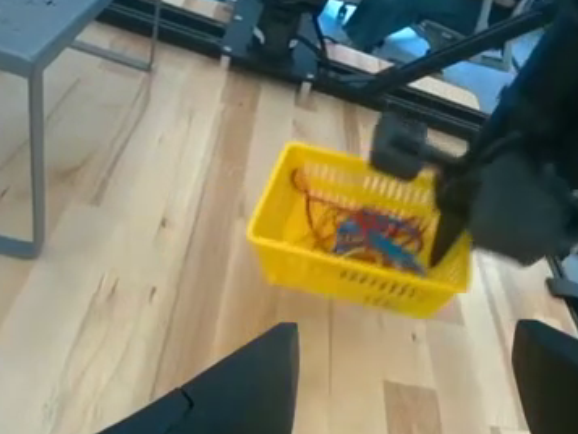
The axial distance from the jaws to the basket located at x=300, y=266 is 25.7 cm.
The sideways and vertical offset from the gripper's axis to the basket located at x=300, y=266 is 5.9 cm left and 8.3 cm down.
